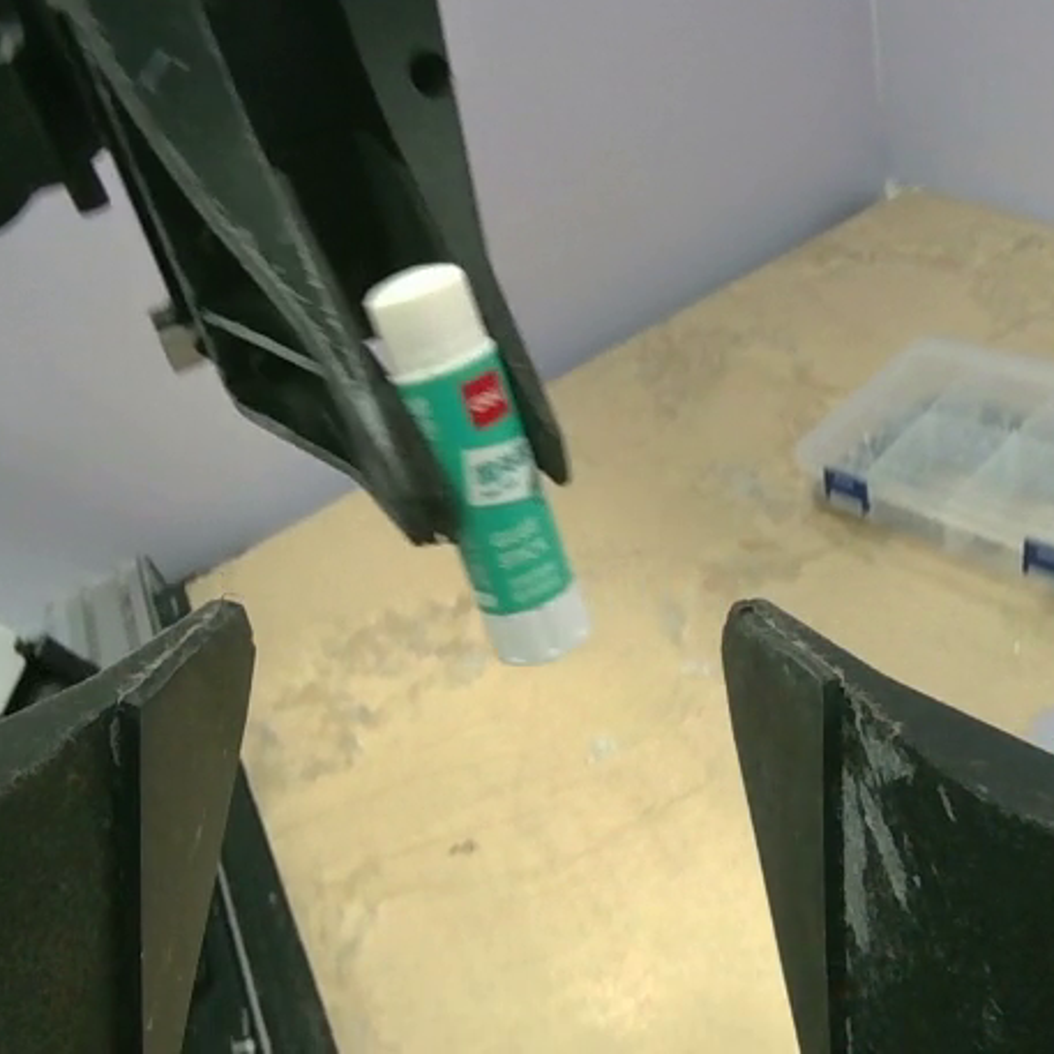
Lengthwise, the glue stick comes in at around 3.0 inches.
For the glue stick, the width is 0.6 inches.
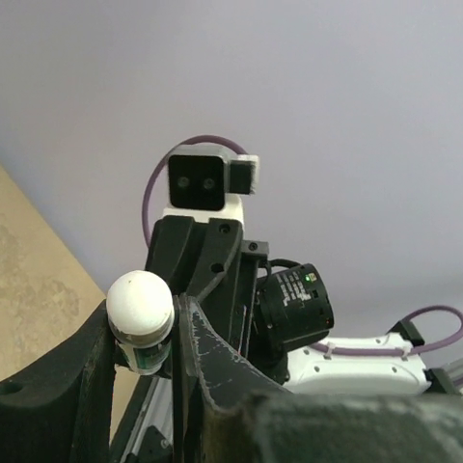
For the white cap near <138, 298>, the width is 0.7 inches.
